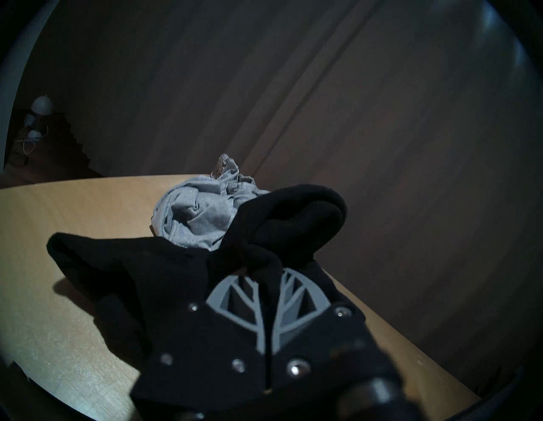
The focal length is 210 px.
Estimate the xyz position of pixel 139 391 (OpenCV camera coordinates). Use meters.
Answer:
(-0.035, 0.049, 0.044)

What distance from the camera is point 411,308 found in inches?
30.86

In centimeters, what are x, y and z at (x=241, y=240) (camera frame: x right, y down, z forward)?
(-1.4, 1.6, 10.7)

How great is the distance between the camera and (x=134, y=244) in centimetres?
12.2

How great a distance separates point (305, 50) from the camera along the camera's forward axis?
2.490ft

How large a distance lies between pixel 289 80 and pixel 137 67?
37.29 inches

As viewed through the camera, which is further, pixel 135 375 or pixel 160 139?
pixel 160 139

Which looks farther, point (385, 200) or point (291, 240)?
point (385, 200)

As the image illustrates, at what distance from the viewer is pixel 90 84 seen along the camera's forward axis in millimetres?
1234

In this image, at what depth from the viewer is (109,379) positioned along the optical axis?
77mm

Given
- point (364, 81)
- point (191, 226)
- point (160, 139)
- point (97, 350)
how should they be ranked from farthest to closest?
point (160, 139) > point (364, 81) > point (191, 226) > point (97, 350)

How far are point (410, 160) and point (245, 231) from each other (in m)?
0.87

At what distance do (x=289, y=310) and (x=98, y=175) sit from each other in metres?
1.67

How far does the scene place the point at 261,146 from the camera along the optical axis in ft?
2.85

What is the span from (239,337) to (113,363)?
3.32 inches

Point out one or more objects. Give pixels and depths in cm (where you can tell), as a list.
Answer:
- crumpled heather grey garment [199, 220]: 17.9 cm
- black garment [140, 272]

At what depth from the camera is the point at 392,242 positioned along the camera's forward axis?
80.5 cm

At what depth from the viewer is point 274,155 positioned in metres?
0.86
